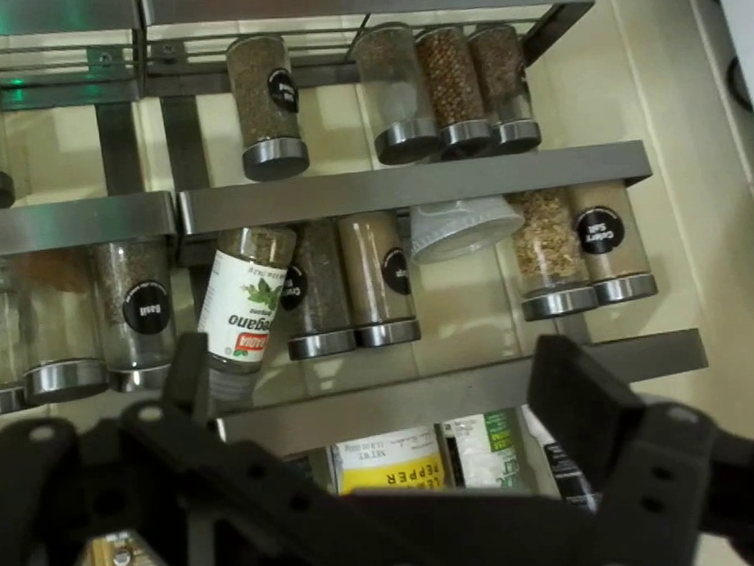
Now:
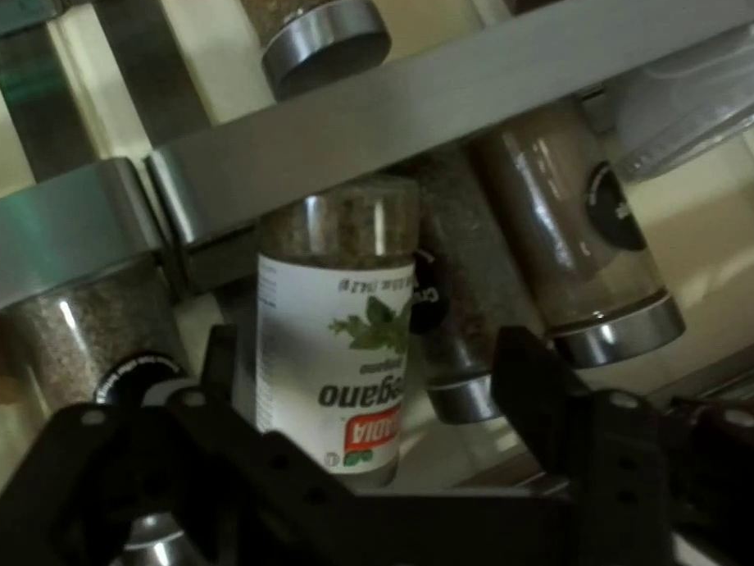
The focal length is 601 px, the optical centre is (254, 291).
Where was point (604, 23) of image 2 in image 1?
[392, 184]
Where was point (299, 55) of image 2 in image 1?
[261, 158]
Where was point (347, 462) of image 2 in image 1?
[235, 354]
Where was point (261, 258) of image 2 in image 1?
[217, 251]
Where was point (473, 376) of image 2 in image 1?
[310, 335]
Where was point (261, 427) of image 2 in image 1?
[198, 333]
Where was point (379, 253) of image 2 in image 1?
[270, 260]
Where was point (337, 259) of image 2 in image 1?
[250, 258]
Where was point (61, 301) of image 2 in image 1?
[121, 247]
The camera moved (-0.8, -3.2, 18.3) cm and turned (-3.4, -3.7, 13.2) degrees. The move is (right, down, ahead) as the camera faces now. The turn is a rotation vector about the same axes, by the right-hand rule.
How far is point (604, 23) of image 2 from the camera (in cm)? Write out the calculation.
Match in image 1: (392, 184)
Lens distortion: small
With the camera's turn undone = (392, 184) rotated by (3.4, 3.7, -13.2) degrees = (402, 111)
Shift in x = 402 - 604 = -202 px
Pixels from centre = 402 - 254 = 148 px
Depth = (focal length × move right - pixels from centre × move ahead) / shift = (601 × (-0.8) - 148 × 18.3) / (-202) = (-480.8 - 2708.4) / (-202) = -3189.2 / (-202) = 15.8 cm
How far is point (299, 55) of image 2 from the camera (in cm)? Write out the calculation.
Match in image 1: (261, 158)
Lens distortion: small
With the camera's turn undone = (261, 158) rotated by (3.4, 3.7, -13.2) degrees = (265, 118)
Shift in y = 118 - 55 = 63 px
Pixels from centre = 118 - 291 = -173 px
Depth = (focal length × move down - pixels from centre × move ahead) / shift = (601 × (-3.2) - (-173) × 18.3) / 63 = (-1923.2 - (-3165.9)) / 63 = 1242.7 / 63 = 19.7 cm
